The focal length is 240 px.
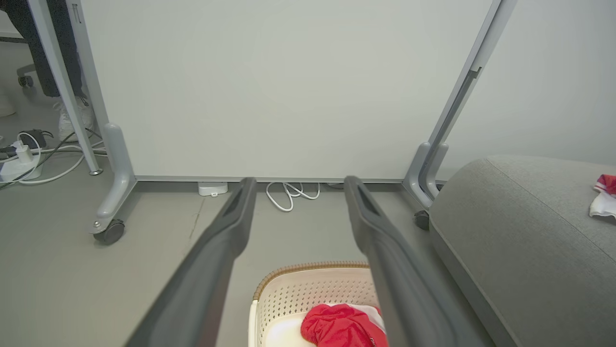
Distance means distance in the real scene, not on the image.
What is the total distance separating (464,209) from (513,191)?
11.2 centimetres

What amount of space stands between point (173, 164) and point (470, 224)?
0.800 metres

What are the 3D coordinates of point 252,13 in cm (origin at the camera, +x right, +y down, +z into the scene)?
(-12.4, -34.2, 51.8)

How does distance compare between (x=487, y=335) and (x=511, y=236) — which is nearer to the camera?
(x=511, y=236)

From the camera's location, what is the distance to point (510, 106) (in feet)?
2.578

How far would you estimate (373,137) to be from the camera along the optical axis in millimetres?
765

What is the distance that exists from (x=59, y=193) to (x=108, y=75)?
43.8 cm

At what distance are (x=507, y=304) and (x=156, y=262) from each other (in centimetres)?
75.8

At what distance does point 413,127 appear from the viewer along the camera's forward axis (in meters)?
0.772

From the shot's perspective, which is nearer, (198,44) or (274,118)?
(198,44)

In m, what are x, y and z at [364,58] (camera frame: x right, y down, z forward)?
(0.147, -0.284, 0.618)

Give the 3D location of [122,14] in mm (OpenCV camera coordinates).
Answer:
(-392, -321, 474)

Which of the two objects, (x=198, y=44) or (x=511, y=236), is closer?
(x=511, y=236)

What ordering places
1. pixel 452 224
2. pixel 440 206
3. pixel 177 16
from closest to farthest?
pixel 177 16, pixel 452 224, pixel 440 206

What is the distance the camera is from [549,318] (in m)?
0.357

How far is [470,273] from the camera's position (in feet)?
1.699

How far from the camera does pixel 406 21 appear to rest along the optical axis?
1.922 feet

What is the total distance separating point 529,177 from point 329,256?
1.617ft

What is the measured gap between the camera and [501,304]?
0.441 m

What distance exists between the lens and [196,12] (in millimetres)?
499

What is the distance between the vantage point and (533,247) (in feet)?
1.313

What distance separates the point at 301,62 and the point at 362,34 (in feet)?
0.541

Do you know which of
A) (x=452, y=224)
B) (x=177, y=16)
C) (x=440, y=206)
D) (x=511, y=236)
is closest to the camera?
(x=511, y=236)
